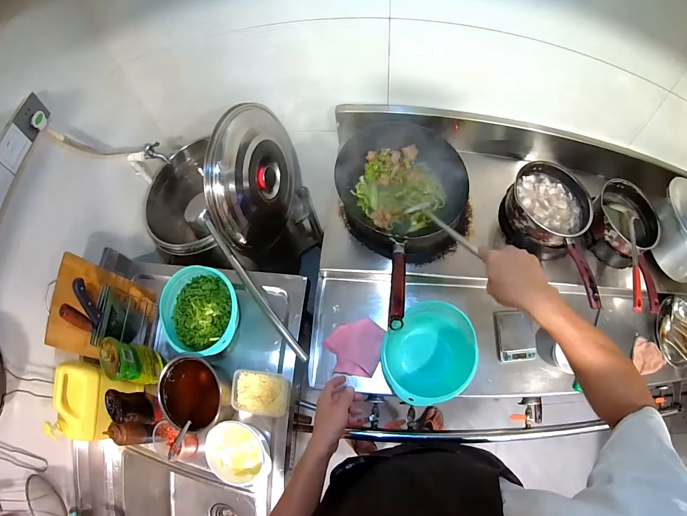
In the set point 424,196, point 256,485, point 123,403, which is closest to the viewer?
point 123,403

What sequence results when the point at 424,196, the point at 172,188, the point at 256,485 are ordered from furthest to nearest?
1. the point at 172,188
2. the point at 424,196
3. the point at 256,485

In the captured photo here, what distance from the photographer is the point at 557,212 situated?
30.05 inches

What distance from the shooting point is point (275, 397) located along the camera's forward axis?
0.702 metres

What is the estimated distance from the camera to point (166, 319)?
0.749 meters

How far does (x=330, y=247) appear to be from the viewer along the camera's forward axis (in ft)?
2.999

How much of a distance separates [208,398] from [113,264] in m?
0.565

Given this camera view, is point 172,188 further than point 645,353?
Yes

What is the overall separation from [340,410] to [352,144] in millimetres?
617

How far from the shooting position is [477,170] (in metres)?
0.924

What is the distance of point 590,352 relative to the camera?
0.326 m

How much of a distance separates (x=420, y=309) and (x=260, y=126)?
641mm

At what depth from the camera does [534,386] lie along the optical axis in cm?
73.1

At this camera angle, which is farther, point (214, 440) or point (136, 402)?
point (214, 440)

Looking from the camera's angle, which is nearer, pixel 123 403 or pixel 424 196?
pixel 123 403

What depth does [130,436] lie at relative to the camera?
1.943 feet

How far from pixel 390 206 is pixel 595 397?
2.115ft

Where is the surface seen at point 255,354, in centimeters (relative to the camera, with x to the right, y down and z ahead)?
(-22.2, 23.3, 79.4)

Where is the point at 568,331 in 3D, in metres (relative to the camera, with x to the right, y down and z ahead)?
(0.276, 0.087, 0.343)

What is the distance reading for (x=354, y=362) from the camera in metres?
0.767

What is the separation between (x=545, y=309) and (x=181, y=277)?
790mm

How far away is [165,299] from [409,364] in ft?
2.065

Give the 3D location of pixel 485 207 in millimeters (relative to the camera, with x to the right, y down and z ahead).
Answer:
(389, -145, 873)
